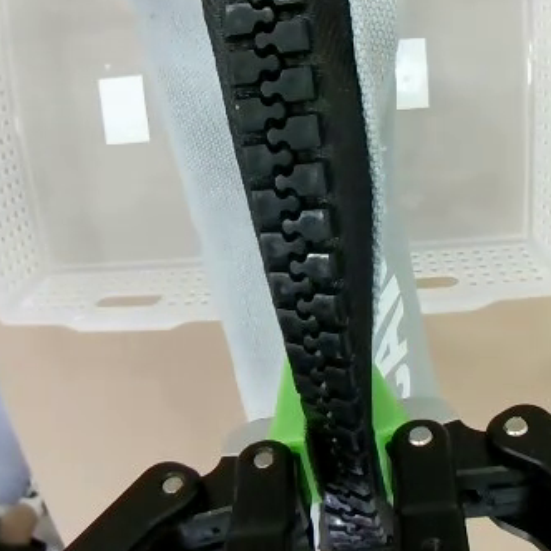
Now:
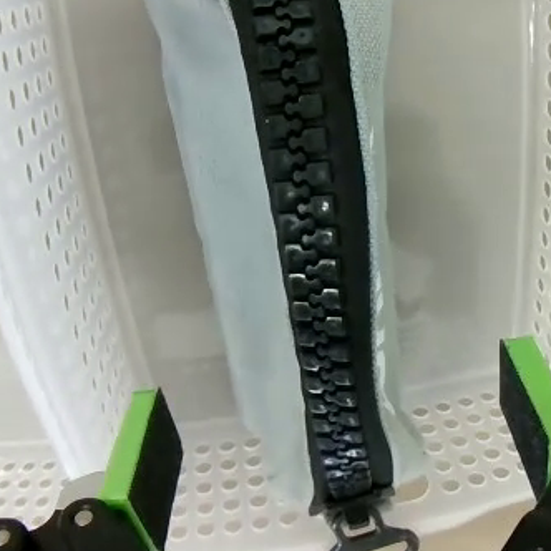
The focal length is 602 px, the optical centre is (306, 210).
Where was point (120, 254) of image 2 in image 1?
hidden
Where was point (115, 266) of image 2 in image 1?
hidden
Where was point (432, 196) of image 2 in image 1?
[468, 113]
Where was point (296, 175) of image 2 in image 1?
moved
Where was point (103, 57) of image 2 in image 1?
hidden
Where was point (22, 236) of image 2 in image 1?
hidden
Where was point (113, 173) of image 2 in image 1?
hidden
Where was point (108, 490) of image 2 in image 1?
on the gripper
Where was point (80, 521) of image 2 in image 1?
on the gripper
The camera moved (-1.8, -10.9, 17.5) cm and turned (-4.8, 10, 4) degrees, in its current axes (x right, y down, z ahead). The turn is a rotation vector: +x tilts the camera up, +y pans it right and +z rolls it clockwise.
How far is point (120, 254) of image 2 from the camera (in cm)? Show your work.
Same point in image 1: hidden, so can't triangulate
Depth by eye ≈ 24.8 cm
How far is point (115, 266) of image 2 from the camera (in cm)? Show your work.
Same point in image 1: hidden, so can't triangulate
Depth by eye ≈ 24.9 cm
